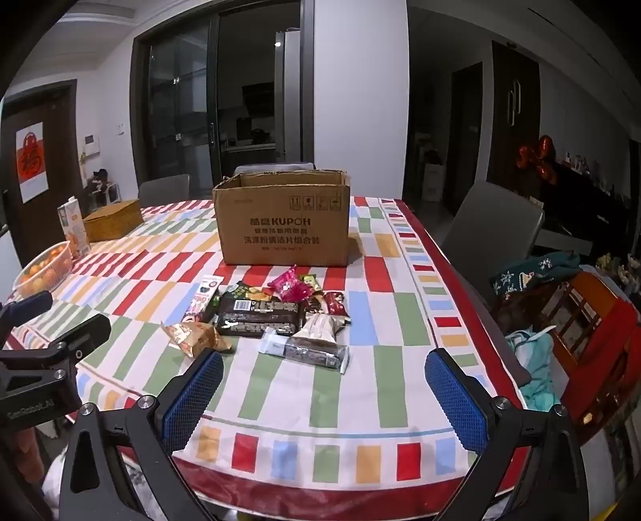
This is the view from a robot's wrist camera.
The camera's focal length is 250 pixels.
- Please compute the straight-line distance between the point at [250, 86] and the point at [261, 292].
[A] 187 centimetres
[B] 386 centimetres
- [B]
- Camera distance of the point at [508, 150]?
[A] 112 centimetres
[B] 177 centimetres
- [B]
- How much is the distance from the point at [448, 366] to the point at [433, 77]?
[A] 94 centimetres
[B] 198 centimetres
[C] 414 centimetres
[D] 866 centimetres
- [C]
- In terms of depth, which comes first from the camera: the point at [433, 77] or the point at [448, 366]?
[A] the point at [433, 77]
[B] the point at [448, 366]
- [B]
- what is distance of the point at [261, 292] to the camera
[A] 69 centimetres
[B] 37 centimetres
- [B]
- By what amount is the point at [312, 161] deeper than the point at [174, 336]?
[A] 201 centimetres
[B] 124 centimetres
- [B]
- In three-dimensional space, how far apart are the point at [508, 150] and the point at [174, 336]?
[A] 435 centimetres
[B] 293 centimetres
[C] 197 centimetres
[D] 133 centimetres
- [B]
